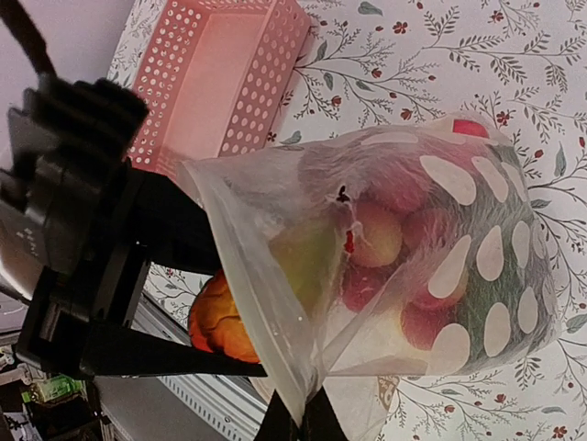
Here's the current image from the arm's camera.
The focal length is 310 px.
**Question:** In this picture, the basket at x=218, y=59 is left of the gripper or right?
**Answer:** left

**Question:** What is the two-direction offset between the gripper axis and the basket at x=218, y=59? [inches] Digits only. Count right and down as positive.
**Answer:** -4.2, -4.8

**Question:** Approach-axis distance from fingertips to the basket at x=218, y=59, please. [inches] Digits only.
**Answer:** 15.4

